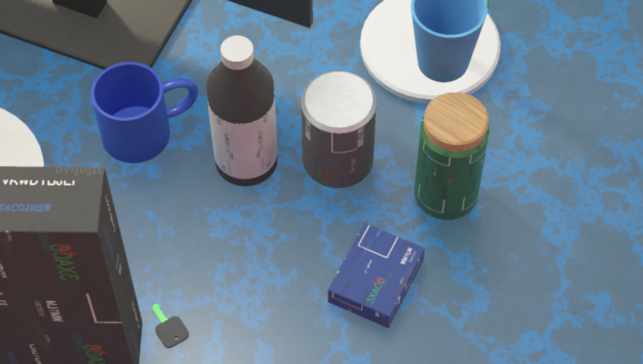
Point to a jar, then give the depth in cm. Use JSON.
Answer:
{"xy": [451, 155], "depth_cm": 134.3}

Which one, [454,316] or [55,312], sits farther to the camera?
[454,316]

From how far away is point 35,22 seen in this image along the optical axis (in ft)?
5.152

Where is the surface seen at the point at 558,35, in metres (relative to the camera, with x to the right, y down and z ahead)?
(0.261, -0.162, 1.572)

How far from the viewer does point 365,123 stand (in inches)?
54.45

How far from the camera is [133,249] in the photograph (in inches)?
56.34

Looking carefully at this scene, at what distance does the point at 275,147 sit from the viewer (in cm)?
145.2

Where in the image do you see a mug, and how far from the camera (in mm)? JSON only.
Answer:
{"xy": [133, 99], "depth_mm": 1507}

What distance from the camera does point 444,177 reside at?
137.5cm

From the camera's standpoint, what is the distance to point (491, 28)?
5.118 feet

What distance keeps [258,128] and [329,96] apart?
7.6cm

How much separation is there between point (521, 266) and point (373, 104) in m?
0.220

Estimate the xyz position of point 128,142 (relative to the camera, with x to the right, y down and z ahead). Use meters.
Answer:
(-0.196, -0.040, 1.452)

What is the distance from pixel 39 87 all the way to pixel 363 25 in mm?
360

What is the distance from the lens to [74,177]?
1141mm

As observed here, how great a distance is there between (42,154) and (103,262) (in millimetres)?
367

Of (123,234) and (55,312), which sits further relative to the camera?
(123,234)

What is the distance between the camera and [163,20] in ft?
5.157

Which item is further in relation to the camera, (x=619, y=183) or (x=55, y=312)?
(x=619, y=183)
